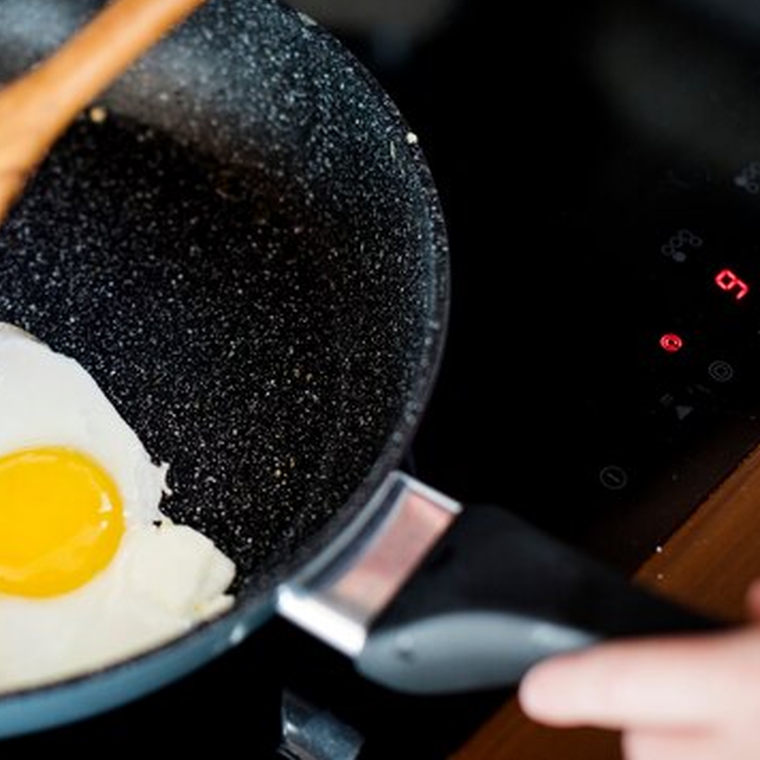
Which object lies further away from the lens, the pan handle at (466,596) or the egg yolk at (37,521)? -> The egg yolk.
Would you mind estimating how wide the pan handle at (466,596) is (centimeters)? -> Approximately 3.8 centimeters.
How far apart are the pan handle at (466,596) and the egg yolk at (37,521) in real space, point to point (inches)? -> Approximately 5.0 inches.
